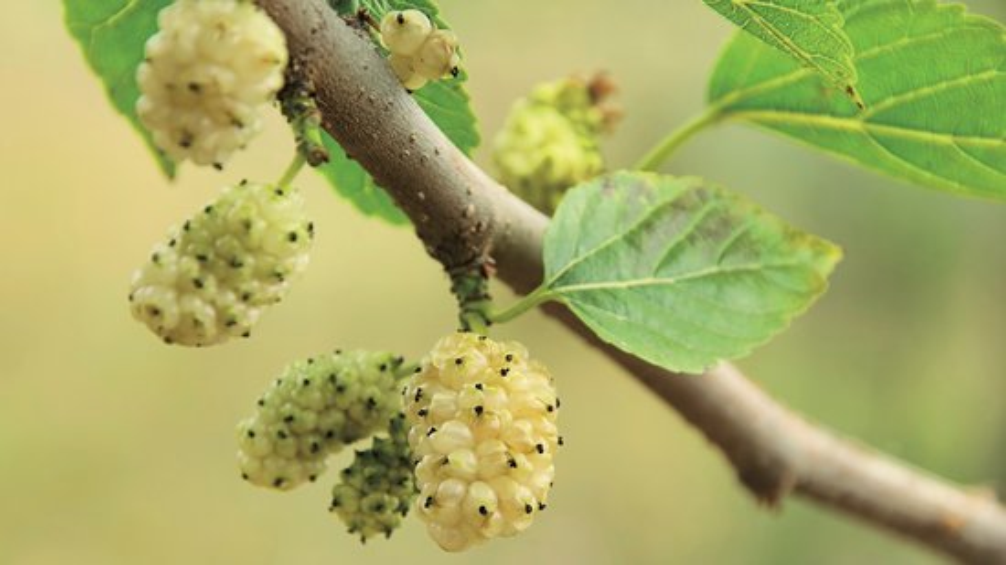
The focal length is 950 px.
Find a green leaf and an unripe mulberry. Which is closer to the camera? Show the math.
Green leaf: pixel (679, 267), depth ≈ 11.9 cm
Unripe mulberry: pixel (481, 439), depth ≈ 9.3 cm
Depths: 9.3 < 11.9
Closer: unripe mulberry
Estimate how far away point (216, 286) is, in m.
0.090
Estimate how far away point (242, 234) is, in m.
0.090
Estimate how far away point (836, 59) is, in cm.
9.5
